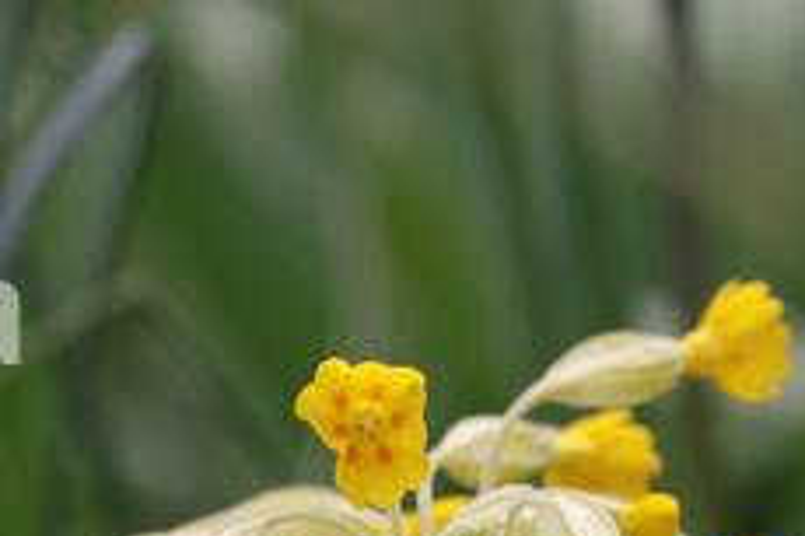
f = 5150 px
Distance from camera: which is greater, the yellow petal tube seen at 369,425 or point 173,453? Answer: That's point 173,453.
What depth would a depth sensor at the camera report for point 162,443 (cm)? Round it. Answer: The depth is 71 centimetres.
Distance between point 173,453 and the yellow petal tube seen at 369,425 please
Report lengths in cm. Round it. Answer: That's roughly 29 centimetres.
